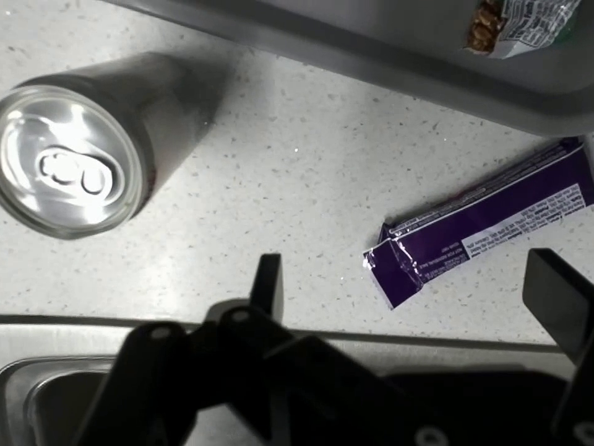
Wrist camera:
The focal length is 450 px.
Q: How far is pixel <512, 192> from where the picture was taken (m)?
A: 0.245 meters
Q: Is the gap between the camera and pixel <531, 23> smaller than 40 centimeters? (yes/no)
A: yes
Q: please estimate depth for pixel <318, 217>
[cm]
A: 27.5 centimeters
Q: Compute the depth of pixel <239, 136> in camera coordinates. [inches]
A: 10.0 inches
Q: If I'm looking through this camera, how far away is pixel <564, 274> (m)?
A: 0.130 meters
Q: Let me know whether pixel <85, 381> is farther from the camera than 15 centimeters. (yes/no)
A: yes
